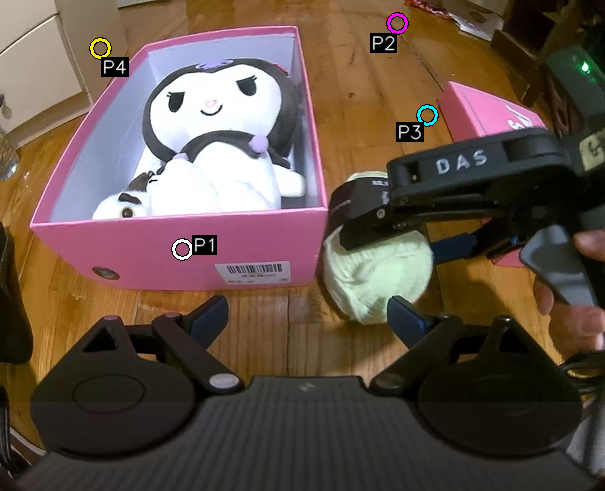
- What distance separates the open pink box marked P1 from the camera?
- 16.9 centimeters
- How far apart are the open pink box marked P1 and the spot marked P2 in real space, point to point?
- 88.5 centimeters
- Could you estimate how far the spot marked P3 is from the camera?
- 37.2 centimeters
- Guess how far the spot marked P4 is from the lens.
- 34.6 centimeters
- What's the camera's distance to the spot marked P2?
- 63.6 centimeters
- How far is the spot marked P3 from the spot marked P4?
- 61.6 centimeters
